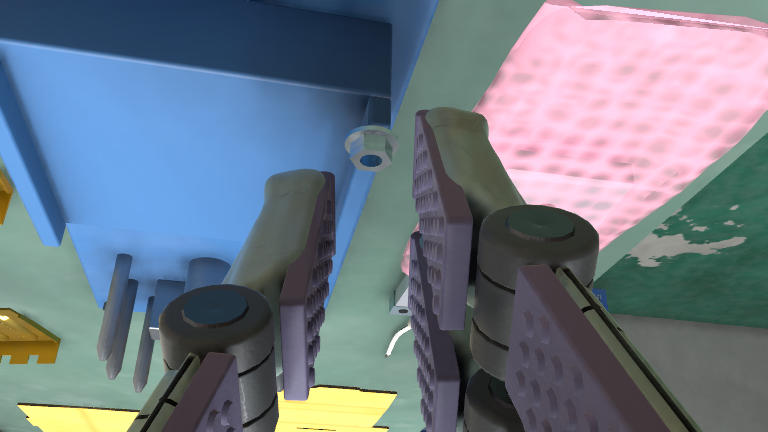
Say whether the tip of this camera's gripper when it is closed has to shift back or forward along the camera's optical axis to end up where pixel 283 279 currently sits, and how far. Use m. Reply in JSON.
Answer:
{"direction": "back", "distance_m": 0.023}

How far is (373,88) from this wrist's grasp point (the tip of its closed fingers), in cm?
4.3

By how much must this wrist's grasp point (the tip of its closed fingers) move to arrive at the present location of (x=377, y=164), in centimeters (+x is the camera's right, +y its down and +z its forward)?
(0.1, -1.8, 2.6)

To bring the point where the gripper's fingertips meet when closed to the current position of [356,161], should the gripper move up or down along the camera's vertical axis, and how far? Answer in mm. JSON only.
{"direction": "up", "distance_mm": 19}

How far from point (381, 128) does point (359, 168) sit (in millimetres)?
11

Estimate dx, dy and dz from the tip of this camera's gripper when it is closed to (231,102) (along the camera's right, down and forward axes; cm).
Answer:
(-3.2, -3.2, 2.8)

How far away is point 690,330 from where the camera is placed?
2.598 meters

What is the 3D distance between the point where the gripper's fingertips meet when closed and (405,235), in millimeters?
149

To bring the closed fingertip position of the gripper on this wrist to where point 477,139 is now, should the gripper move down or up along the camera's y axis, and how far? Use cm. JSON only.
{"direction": "up", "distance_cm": 2.0}

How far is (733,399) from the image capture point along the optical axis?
250.0 centimetres

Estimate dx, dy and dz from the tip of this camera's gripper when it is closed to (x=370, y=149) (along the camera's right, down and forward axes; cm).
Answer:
(-0.1, -2.1, 2.1)

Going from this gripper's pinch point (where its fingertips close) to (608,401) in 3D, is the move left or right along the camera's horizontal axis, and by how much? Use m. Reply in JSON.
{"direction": "right", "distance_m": 0.022}

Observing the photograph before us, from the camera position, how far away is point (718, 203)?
1.869 m

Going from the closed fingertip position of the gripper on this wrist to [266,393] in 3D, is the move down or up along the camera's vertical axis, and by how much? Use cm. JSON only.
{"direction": "down", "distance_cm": 1.7}

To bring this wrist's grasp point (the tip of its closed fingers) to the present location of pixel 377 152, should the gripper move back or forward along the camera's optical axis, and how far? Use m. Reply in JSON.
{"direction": "forward", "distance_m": 0.021}

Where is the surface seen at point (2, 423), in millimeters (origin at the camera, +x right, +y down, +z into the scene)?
(-314, 171, 588)

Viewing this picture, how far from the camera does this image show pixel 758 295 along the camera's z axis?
2397 mm

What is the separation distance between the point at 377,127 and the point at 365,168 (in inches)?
0.41

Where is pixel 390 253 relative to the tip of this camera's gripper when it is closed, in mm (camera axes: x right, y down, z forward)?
(5, 9, 163)

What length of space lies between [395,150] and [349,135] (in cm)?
1.1
